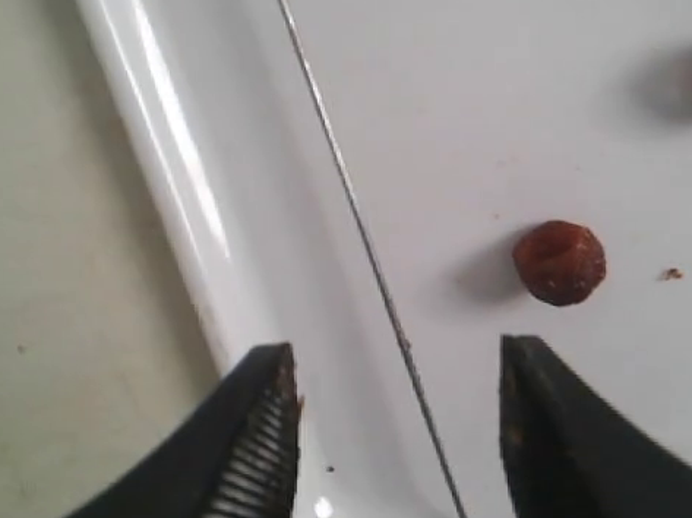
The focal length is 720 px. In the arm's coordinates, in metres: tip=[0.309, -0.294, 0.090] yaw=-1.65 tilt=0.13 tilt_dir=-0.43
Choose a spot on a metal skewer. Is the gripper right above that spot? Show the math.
Metal skewer: pixel (404, 343)
Going straight down, the gripper lands at: (376, 230)
Offset right in the picture: about 0.009 m
Offset up in the picture: about -0.035 m
Picture right, in the arm's axes = (cos(yaw), sin(yaw)) = (cos(-1.65), sin(-1.65)) = (-0.079, -0.997)
Picture up, in the arm's axes = (-sin(yaw), cos(yaw)) = (0.997, -0.079)
Move = offset right * picture right + offset up * picture up = 0.009 * (-0.079, -0.997) + (-0.035) * (0.997, -0.079) = (-0.036, -0.006) m
Goal = tip + move = (0.309, -0.294) + (-0.036, -0.006) = (0.273, -0.300) m
Distance to move = sqrt((-0.036)^2 + (-0.006)^2) = 0.036 m
Lined up (within 0.02 m)? 0.036 >= 0.02, so no
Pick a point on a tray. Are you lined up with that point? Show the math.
Tray: pixel (508, 37)
Going straight down, the gripper lands at: (376, 230)
Offset right in the picture: about 0.038 m
Offset up in the picture: about 0.057 m
Picture right, in the arm's axes = (cos(yaw), sin(yaw)) = (cos(-1.65), sin(-1.65)) = (-0.079, -0.997)
Picture up, in the arm's axes = (-sin(yaw), cos(yaw)) = (0.997, -0.079)
Move = offset right * picture right + offset up * picture up = 0.038 * (-0.079, -0.997) + 0.057 * (0.997, -0.079) = (0.054, -0.042) m
Goal = tip + move = (0.309, -0.294) + (0.054, -0.042) = (0.363, -0.336) m
Distance to move = sqrt(0.054^2 + (-0.042)^2) = 0.068 m
Lined up (within 0.02 m)? 0.068 >= 0.02, so no
